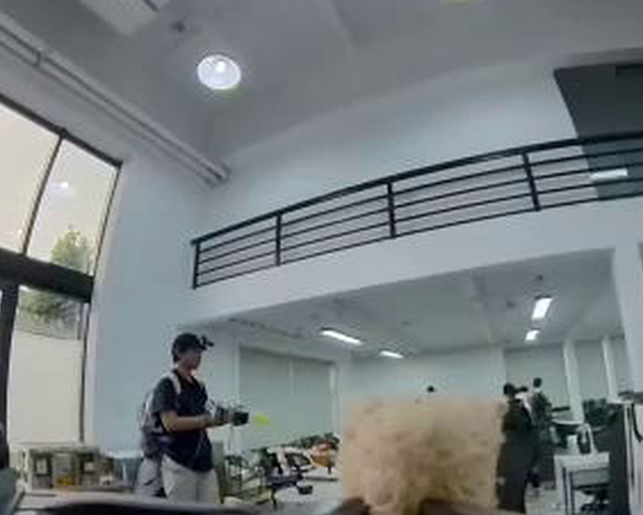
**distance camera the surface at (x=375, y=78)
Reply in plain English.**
Looks like 4.33 m.

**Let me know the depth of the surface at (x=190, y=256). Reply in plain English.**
Its depth is about 5.14 m.

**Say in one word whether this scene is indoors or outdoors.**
Indoors

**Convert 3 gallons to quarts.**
12 quarts

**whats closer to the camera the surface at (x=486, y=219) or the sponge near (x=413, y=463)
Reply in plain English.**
The sponge near (x=413, y=463) is nearer.

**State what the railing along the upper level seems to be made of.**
The railing seems to be made of black-painted metal.

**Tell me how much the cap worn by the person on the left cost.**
The photo can't show what the cap cost, so I can't tell.

